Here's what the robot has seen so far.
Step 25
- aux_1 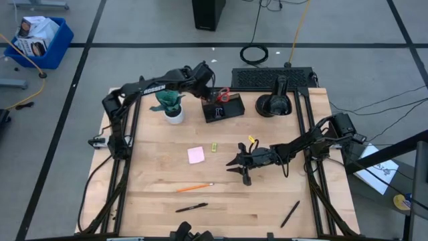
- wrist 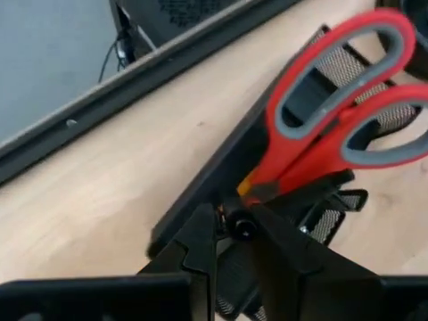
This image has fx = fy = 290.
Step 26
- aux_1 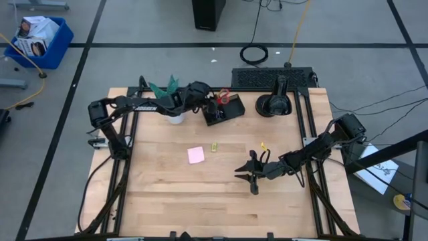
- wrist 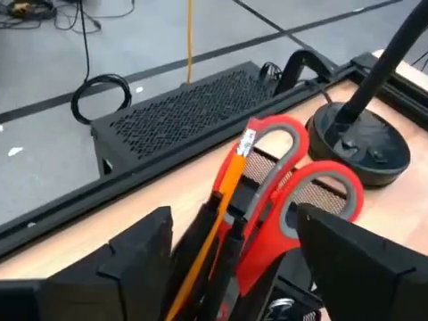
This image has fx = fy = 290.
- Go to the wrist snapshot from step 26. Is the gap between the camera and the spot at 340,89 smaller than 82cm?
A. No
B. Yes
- B
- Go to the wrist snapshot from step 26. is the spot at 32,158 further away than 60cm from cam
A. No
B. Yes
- B
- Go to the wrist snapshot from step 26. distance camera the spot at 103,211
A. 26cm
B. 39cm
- A
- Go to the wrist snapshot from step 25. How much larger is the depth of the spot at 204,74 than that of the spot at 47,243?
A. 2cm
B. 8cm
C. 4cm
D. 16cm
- C
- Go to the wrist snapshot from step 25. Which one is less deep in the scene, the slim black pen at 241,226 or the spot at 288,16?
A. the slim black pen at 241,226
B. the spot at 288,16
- A
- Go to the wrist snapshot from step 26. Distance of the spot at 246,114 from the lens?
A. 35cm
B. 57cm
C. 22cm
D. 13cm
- A
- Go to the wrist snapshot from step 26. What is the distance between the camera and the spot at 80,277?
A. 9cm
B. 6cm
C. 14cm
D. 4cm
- B
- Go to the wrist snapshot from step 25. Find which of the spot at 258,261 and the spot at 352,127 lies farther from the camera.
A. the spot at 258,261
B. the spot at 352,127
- B
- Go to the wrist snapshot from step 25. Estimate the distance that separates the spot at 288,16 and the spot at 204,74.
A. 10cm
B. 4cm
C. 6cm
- A
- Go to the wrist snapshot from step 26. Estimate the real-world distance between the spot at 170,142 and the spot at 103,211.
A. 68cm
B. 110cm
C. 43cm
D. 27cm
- C
